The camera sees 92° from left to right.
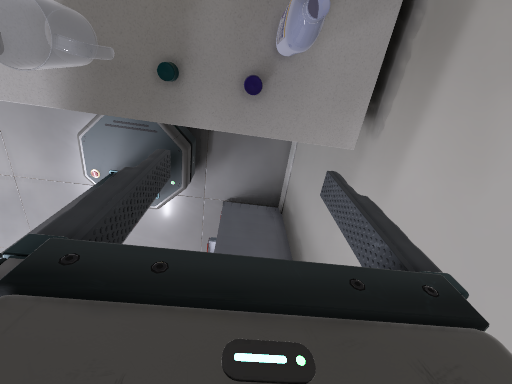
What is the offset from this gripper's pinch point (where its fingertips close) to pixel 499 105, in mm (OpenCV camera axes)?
(328, -99, 119)

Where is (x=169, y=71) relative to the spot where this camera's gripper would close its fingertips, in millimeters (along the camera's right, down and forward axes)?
(-170, -229, 293)

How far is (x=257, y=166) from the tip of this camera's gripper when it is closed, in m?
1.394

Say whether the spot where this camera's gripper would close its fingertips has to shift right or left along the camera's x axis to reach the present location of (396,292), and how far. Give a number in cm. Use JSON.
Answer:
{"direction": "right", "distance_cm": 4.8}

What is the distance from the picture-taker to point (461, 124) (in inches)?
14.94

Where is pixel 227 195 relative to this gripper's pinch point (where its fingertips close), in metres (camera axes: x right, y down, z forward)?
(-0.188, 0.039, 1.471)

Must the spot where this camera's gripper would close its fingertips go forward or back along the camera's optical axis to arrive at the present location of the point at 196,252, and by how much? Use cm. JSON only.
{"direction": "back", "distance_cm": 13.0}

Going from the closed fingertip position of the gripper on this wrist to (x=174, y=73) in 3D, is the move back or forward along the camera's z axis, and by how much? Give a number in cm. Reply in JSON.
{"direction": "forward", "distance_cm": 29.5}

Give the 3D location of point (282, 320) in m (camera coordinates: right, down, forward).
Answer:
(0.006, 0.031, 0.059)

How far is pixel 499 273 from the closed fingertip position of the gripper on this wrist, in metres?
0.339

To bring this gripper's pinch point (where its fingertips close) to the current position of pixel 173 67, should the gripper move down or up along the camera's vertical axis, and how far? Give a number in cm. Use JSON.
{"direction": "up", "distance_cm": 23.8}

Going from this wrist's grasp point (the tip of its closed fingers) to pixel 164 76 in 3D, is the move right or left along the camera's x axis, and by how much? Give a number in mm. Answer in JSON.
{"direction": "left", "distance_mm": 181}

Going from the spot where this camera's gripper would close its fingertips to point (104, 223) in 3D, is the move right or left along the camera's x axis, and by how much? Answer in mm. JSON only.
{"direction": "left", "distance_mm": 60}

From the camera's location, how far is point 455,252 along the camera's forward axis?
0.364 meters

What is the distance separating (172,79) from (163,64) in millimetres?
31

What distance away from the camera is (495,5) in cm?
34.8

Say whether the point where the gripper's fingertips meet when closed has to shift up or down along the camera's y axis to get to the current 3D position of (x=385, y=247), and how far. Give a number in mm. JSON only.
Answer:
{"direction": "down", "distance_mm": 42}

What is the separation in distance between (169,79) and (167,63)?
0.029m

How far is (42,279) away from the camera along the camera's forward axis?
6.1 cm

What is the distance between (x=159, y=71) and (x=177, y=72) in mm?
37
